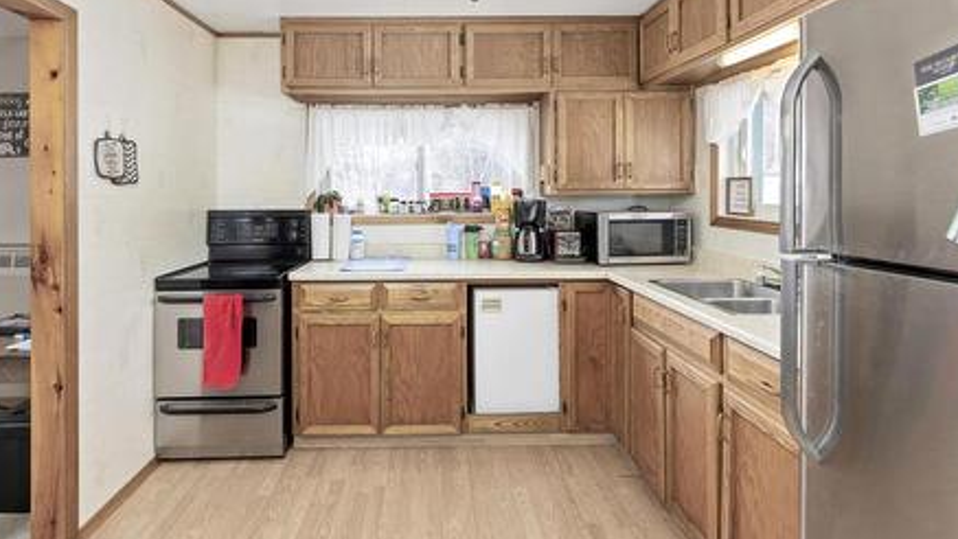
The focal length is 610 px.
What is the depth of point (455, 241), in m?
3.747
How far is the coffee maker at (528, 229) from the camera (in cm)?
358.6
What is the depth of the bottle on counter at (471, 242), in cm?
377.1
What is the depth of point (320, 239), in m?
3.701
